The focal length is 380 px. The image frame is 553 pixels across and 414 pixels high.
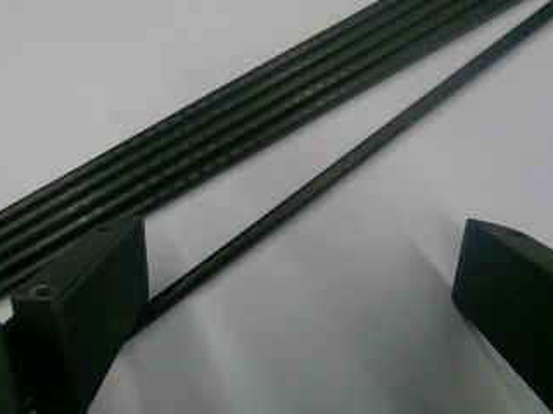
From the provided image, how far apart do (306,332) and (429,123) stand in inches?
3.12

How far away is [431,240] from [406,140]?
0.034 meters

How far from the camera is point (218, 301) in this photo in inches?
3.95

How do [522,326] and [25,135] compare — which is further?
[25,135]

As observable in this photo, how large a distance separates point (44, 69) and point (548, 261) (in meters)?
0.157

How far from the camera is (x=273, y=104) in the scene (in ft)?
0.406

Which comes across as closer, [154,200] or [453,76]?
[154,200]

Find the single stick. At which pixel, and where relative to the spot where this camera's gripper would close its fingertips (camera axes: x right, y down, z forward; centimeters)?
(348, 156), offset (1.8, -2.3, 0.7)

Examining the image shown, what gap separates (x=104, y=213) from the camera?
10.8 centimetres

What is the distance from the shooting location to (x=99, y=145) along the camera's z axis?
118mm

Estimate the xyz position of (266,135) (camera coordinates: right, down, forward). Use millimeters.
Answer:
(-3, -23, 119)

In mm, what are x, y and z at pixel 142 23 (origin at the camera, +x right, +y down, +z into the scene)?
(-51, -71, 142)

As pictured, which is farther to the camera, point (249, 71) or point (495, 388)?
point (249, 71)

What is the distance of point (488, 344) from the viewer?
0.099 metres

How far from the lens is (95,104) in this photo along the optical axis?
12.5 centimetres

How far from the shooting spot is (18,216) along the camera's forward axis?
0.106 m

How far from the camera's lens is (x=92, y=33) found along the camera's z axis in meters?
0.139

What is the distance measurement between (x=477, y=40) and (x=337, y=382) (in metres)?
0.132
